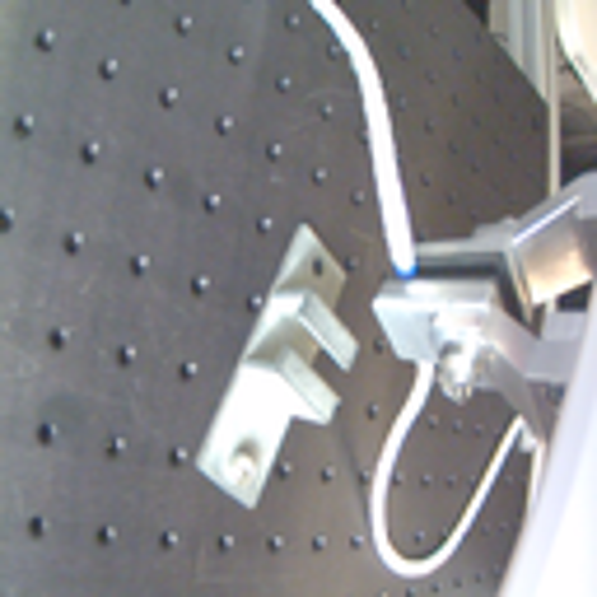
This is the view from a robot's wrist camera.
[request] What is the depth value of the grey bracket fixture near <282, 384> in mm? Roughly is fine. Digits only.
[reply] 182
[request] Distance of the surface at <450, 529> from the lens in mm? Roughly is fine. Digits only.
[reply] 286
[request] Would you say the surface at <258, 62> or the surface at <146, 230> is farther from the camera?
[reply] surface at <258, 62>
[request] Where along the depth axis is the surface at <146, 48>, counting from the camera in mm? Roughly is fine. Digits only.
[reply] 175
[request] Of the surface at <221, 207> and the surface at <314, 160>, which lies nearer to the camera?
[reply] surface at <221, 207>
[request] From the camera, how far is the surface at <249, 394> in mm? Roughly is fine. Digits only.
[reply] 197
